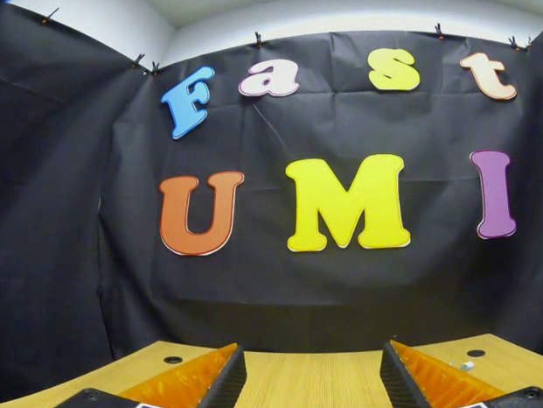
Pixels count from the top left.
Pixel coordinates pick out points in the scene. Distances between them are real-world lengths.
The distance separating the point at <399, 309> and the point at <199, 66> is roughly 97 cm.
The distance separating the point at <420, 324> and the point at <379, 94> is roughly 64 cm.
The distance separating the point at <205, 155> and the point at <276, 328> is roughly 52 cm.
Between the point at <199, 66> and the point at <498, 233>, the object deeper in the scene is the point at <199, 66>.
In this image, the depth of the point at <276, 328> is roughly 59 cm.
